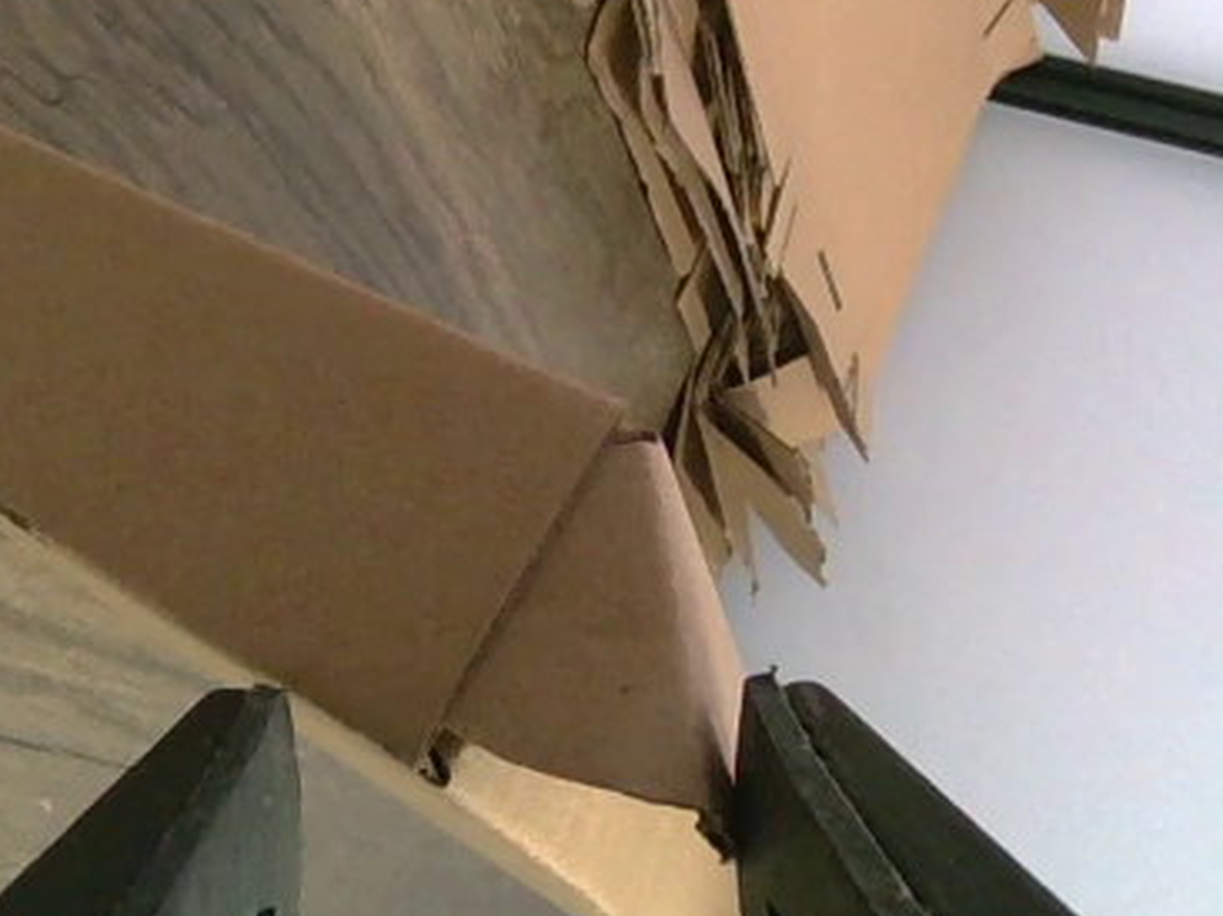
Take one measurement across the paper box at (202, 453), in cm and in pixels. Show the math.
Actual size ≈ 3.0 cm
Edges: (119, 583), (320, 271)
Size in pixels = √((320 - 119)² + (583 - 271)²) = 371 px
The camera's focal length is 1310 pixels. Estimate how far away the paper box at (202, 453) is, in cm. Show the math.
Distance from the camera = focal length × actual size / size in pixels = 1310 × 3.0 / 371 = 10.6 cm
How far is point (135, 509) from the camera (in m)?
0.11
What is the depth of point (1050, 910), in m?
0.06
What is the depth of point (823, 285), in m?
0.56
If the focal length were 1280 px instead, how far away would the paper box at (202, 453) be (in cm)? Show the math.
Distance from the camera = focal length × actual size / size in pixels = 1280 × 3.0 / 371 = 10.4 cm
